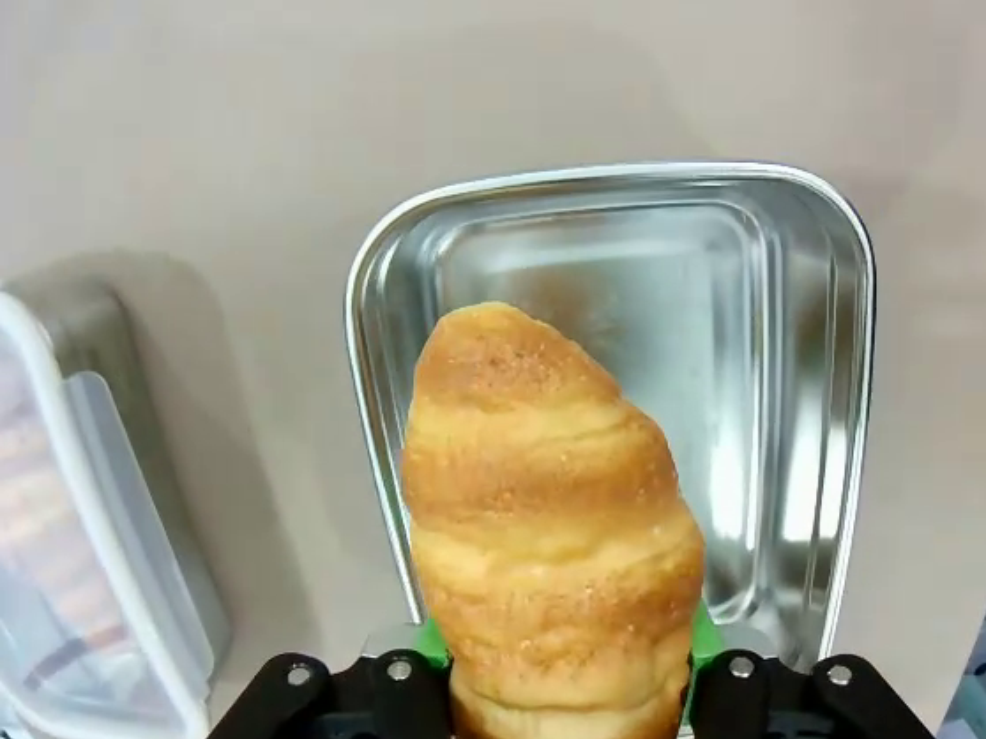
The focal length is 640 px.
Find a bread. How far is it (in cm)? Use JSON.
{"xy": [550, 541], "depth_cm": 9.3}
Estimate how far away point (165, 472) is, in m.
0.207
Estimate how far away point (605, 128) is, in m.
0.179
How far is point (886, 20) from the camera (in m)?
0.164
